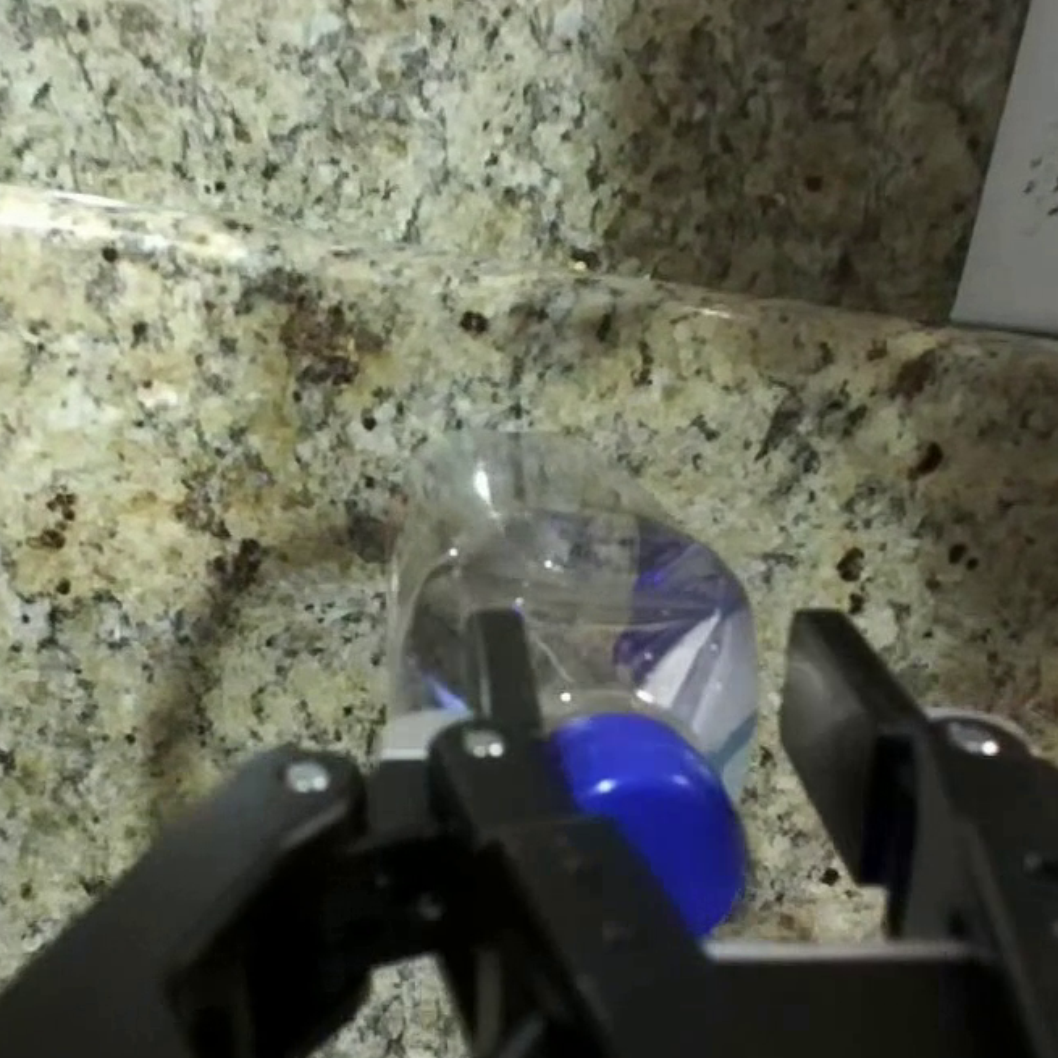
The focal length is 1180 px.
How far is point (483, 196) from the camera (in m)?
0.409
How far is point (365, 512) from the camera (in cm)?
31.7
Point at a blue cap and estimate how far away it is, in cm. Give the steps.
Location: (645, 782)
Edges: (582, 718), (741, 892)
Size in the image = √((741 − 582)² + (892 − 718)²) = 236 px
Actual size ≈ 2.9 cm
Depth = focal length × actual size / size in the image = 1180 × 2.9 / 236 = 14.5 cm
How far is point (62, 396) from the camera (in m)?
0.308
